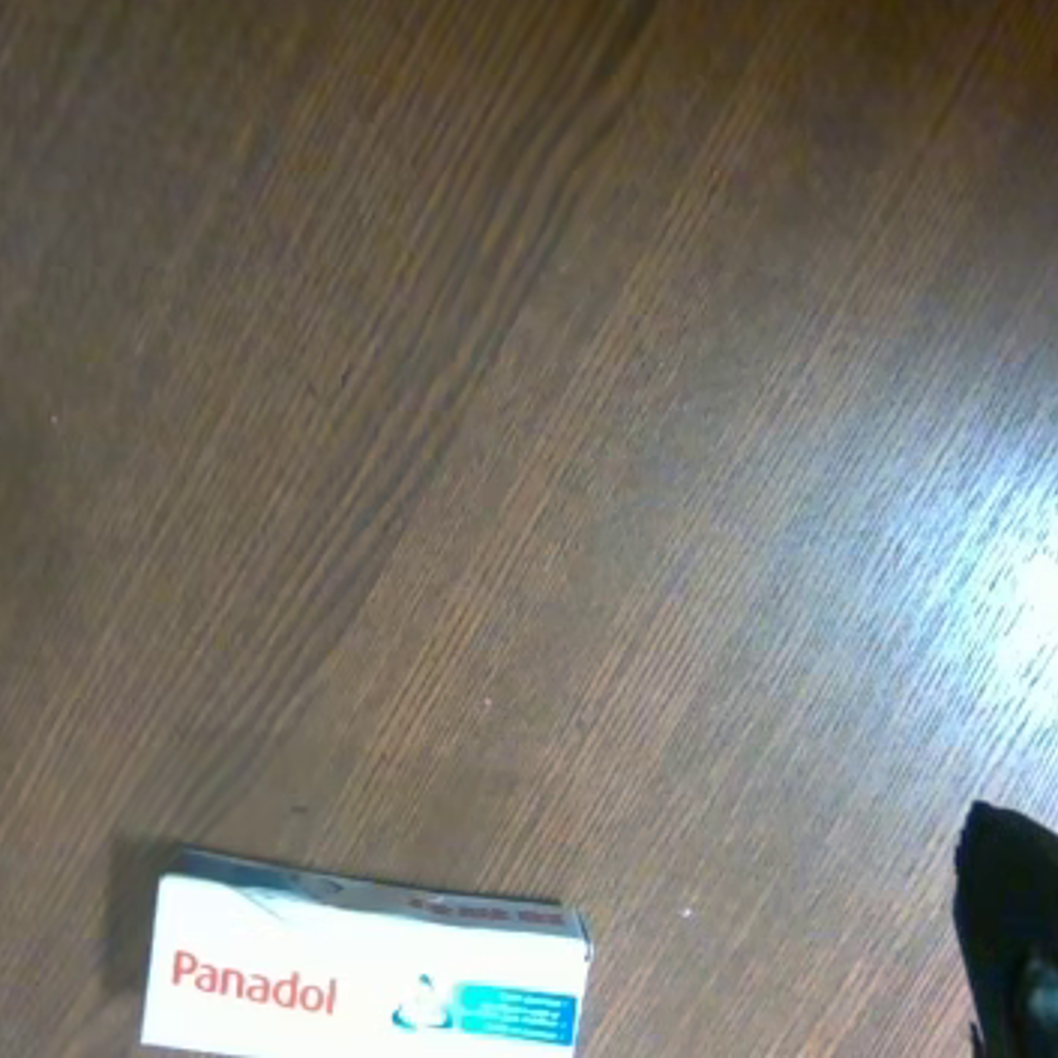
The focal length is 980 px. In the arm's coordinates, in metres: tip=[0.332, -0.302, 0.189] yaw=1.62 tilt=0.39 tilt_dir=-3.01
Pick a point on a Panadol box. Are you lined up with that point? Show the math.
Panadol box: pixel (313, 963)
Going straight down, the gripper lands at: (437, 608)
Error right in the image ≈ -0.033 m
Error up in the image ≈ -0.095 m
Image right, in the arm's axes = (cos(yaw), sin(yaw)) = (cos(1.62), sin(1.62)) = (-0.049, 0.999)
Image up, in the arm's axes = (-sin(yaw), cos(yaw)) = (-0.999, -0.049)
Move = error right · image right + error up · image up = -0.033 · (-0.049, 0.999) + (-0.095) · (-0.999, -0.049) = (0.097, -0.028) m
New position = tip + move = (0.332, -0.302) + (0.097, -0.028) = (0.429, -0.330) m
Length of the move = √(0.097² + (-0.028)²) = 0.101 m
Lined up (within 0.02 m)? 0.101 ≥ 0.02, so no
